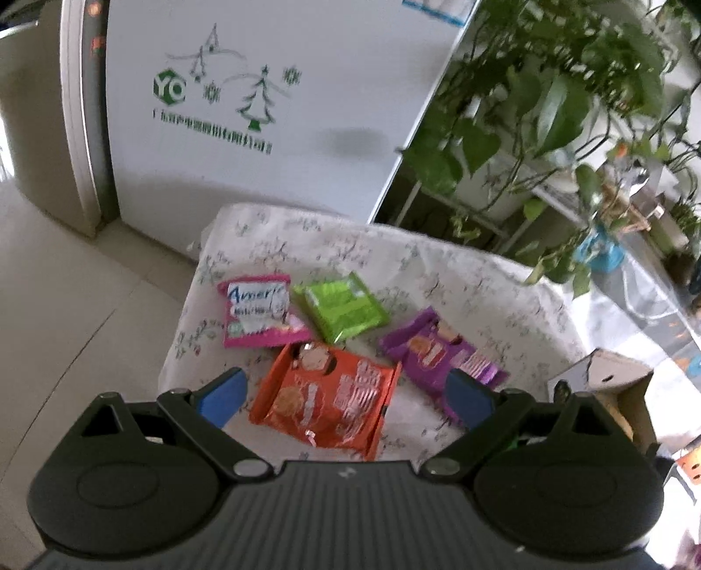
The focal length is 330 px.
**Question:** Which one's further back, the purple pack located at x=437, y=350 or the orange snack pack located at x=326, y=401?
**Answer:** The purple pack

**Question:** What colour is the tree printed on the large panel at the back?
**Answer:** Green

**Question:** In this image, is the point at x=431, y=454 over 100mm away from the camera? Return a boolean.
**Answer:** True

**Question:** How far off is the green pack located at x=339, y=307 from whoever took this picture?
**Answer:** Approximately 306mm

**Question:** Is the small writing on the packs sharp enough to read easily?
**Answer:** No, the image is soft and the small writing on the packs is blurry.

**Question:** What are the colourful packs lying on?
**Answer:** A patterned tablecloth

